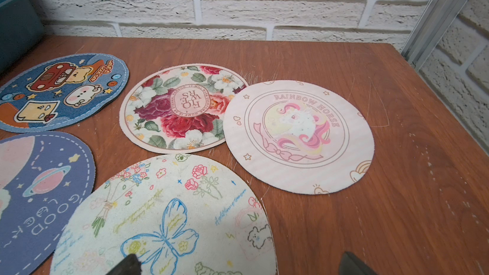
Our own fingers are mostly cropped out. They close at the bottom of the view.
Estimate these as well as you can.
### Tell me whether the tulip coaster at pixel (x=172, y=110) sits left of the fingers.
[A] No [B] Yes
B

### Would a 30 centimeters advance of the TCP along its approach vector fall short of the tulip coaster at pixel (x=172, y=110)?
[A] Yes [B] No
B

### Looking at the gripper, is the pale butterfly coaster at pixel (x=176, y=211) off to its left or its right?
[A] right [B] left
B

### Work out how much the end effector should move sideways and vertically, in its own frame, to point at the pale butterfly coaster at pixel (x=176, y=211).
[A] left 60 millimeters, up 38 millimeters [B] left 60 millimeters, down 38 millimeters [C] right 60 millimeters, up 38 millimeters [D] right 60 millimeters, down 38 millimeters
B

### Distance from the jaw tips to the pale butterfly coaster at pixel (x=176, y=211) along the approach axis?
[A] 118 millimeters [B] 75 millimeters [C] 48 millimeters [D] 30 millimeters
B

